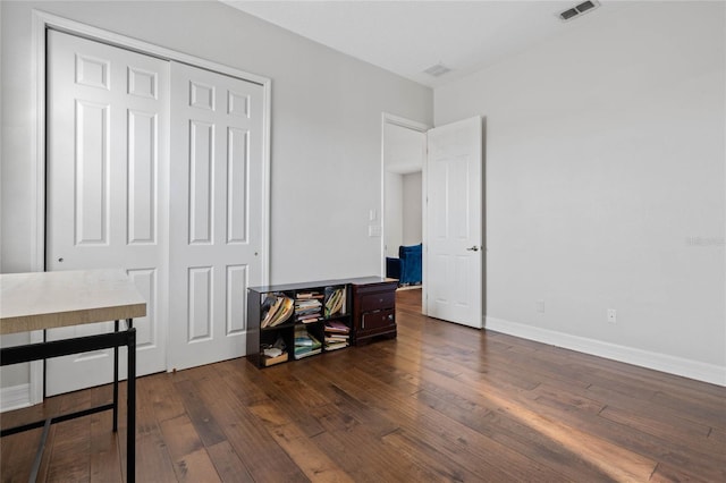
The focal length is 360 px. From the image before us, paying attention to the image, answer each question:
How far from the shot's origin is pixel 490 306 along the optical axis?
397 centimetres

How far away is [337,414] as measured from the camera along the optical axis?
6.81 ft

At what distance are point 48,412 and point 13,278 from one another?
99 centimetres

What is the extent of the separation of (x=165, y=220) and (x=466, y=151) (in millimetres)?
3129

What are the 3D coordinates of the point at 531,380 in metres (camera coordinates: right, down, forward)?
(1.21, 1.00, 2.58)

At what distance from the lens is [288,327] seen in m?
2.96

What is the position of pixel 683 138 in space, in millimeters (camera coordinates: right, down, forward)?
(2402, -769, 2680)

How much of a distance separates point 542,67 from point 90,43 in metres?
3.78

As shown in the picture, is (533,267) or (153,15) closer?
(153,15)

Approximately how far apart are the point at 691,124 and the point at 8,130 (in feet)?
15.0

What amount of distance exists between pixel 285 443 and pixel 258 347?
1.11 metres

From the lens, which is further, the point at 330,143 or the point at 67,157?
the point at 330,143

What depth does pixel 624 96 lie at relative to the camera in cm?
298

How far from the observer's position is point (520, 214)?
3.72 metres

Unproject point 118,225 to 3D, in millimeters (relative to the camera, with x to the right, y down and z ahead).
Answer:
(-1705, -115, 2494)

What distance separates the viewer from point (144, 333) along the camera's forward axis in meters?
2.62

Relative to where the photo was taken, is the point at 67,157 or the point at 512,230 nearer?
the point at 67,157

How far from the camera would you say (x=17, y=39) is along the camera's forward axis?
2.14m

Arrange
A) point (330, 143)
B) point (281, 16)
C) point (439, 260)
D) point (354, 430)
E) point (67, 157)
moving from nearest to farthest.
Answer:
point (354, 430) → point (67, 157) → point (281, 16) → point (330, 143) → point (439, 260)

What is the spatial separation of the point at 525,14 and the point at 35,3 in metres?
3.52

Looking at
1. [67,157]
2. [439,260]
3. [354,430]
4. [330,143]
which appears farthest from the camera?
[439,260]

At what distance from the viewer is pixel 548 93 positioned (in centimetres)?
348

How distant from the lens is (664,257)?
9.08 ft
